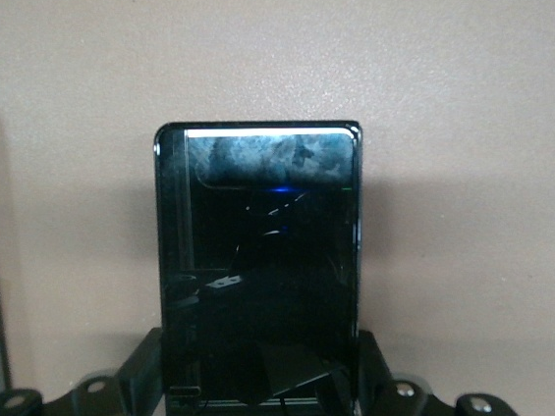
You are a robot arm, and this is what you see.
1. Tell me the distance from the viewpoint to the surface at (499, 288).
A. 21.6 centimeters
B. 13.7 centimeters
B.
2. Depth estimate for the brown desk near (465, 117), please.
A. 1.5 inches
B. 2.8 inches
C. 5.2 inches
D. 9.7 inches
C.
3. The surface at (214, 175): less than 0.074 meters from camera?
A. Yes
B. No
B.
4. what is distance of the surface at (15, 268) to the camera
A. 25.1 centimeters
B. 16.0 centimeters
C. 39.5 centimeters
B.
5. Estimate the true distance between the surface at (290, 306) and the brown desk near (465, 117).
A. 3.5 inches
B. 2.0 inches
A.
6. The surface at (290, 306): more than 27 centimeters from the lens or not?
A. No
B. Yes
A.
